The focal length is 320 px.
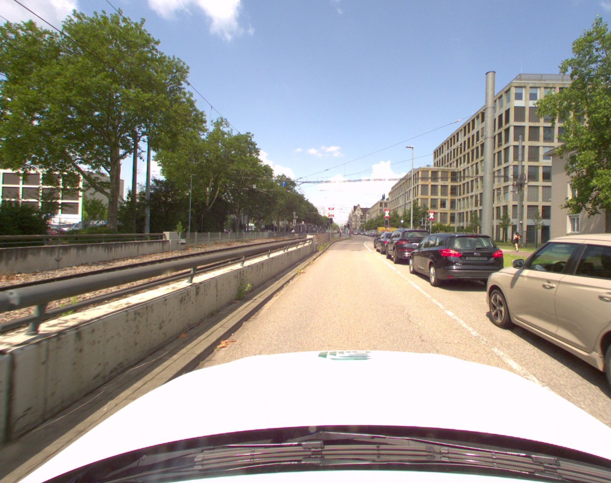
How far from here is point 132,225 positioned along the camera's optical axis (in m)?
34.7

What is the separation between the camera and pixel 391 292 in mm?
7703

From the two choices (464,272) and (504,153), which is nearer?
(464,272)

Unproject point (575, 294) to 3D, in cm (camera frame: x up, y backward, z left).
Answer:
(-55, -312, -282)

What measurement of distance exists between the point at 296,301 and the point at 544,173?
67.7 meters

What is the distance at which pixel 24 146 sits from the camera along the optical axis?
2407 cm

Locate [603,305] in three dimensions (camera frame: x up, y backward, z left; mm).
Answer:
(-586, -2723, -2739)

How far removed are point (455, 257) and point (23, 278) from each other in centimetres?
1312

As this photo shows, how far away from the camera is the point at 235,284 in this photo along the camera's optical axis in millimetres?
6503

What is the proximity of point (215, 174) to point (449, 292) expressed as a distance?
5246 centimetres

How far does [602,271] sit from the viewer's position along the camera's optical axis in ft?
10.1

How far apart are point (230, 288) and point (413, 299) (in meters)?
3.78

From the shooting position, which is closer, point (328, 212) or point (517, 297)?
point (517, 297)

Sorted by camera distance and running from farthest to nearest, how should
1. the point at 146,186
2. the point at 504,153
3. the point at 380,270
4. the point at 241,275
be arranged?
1. the point at 504,153
2. the point at 146,186
3. the point at 380,270
4. the point at 241,275

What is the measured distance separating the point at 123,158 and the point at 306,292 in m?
28.1

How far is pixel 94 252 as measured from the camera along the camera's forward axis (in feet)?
50.9

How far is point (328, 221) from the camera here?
43.2m

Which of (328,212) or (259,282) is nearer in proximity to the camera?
(259,282)

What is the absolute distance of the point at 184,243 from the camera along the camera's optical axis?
2274 cm

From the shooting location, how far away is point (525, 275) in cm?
411

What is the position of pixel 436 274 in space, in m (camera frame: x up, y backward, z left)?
(-0.88, -8.36, -3.50)

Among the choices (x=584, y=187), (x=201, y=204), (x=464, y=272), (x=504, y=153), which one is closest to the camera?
(x=464, y=272)

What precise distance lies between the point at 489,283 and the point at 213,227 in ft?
173
